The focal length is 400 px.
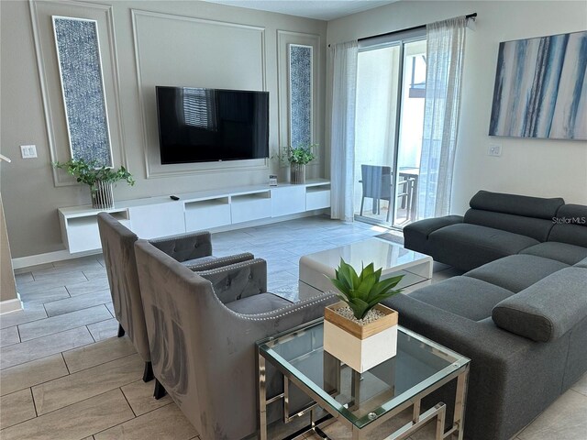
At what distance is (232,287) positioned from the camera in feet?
7.50

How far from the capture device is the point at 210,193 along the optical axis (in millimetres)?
4852

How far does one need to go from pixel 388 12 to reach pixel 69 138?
154 inches

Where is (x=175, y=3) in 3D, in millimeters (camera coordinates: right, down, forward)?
(-1313, -2416, 4422)

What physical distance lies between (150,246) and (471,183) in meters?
3.59

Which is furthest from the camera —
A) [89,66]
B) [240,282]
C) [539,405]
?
[89,66]

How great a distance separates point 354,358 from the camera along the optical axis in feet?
4.75

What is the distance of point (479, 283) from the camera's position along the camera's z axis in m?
2.47

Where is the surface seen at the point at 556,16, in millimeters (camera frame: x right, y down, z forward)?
(2275, -1759, 3438)

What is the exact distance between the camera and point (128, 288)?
2070 mm

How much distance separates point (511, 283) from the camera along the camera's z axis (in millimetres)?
2477

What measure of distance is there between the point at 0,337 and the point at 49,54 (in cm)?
268

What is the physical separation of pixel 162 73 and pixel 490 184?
3.76 metres

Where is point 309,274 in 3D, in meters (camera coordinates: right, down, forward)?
(0.12, 0.41, 2.95)

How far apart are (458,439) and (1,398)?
2275 millimetres

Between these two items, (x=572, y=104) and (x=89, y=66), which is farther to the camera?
(x=89, y=66)

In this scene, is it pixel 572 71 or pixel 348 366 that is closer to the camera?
pixel 348 366

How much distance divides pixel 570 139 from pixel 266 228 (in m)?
3.49

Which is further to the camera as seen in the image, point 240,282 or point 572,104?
point 572,104

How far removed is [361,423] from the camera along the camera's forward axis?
1247 mm

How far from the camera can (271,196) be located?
16.9 ft

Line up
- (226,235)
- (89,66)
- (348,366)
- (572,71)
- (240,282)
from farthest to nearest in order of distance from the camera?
(226,235) → (89,66) → (572,71) → (240,282) → (348,366)

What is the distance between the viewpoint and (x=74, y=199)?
13.7ft
